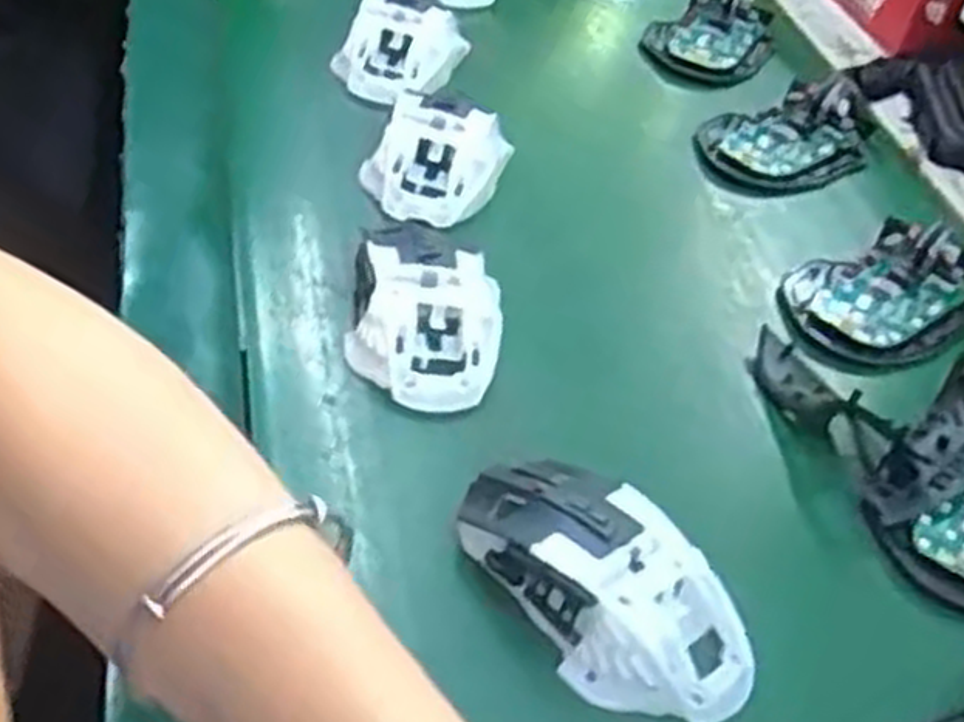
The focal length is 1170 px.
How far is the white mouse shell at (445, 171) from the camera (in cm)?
60.7
